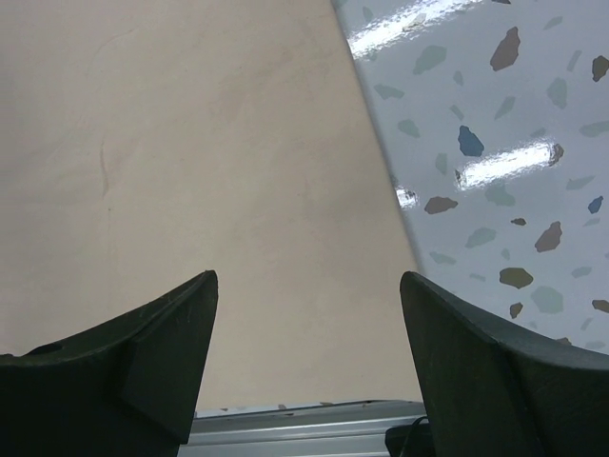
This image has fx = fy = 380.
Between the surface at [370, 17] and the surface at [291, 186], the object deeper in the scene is the surface at [291, 186].
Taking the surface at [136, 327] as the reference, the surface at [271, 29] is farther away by 5.9 inches.
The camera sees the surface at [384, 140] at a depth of 9.6 inches.
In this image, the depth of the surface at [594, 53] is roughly 7.9 inches.
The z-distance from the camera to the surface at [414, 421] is 13.0 inches.
